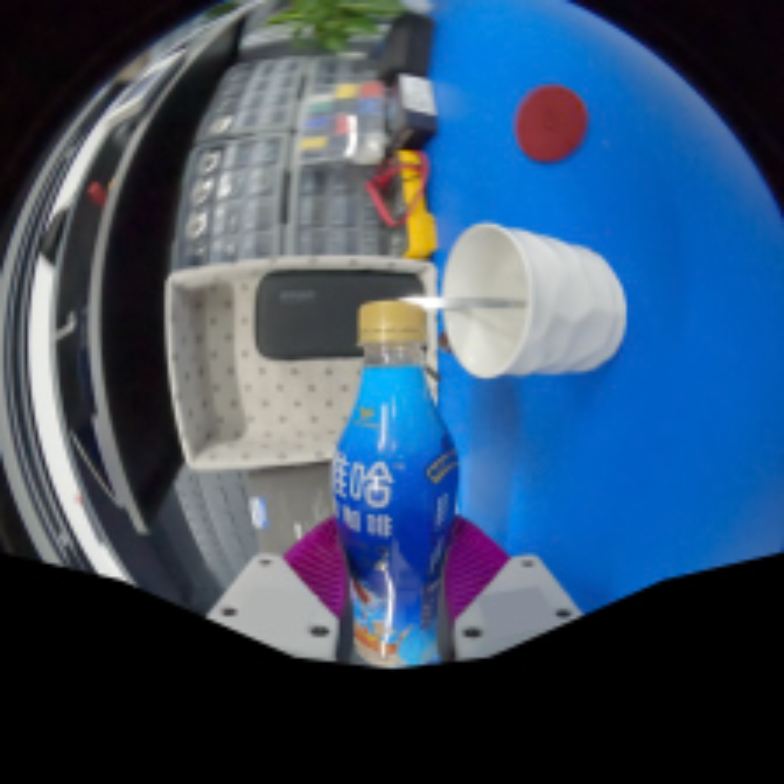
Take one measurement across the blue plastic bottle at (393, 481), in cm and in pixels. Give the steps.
Actual span: about 4.2 cm
Edge pixels: (334, 481), (456, 481)
Span in the image = 456 - 334 = 122 px
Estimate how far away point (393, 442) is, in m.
0.10
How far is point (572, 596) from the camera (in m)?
0.18
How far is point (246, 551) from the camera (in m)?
0.64
